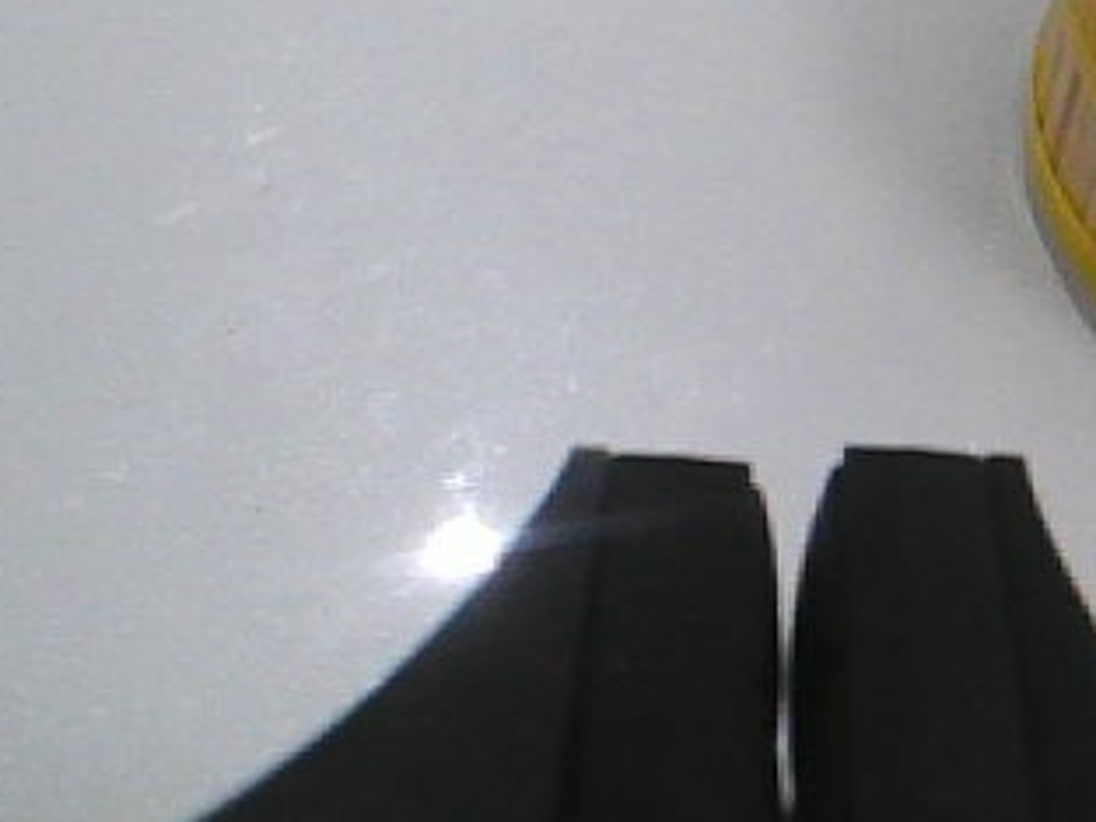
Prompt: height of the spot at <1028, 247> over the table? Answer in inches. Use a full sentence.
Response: Measured up from the table, the spot at <1028, 247> is at 0.0 inches.

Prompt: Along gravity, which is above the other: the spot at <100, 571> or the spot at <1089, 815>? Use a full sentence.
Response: Of the spot at <100, 571> and the spot at <1089, 815>, the spot at <1089, 815> is higher.

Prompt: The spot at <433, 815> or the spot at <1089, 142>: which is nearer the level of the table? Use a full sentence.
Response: Of the spot at <433, 815> and the spot at <1089, 142>, the spot at <1089, 142> is lower.

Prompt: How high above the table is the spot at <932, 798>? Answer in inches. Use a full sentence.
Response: Measured up from the table, the spot at <932, 798> is at 9.9 inches.

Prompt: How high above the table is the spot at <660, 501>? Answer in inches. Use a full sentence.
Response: Relative to the table, the height of the spot at <660, 501> is 9.4 inches.

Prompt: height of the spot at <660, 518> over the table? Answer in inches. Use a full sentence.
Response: Relative to the table, the height of the spot at <660, 518> is 9.4 inches.

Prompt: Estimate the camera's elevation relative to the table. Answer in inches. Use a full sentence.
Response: The camera is 13.0 inches above the table.

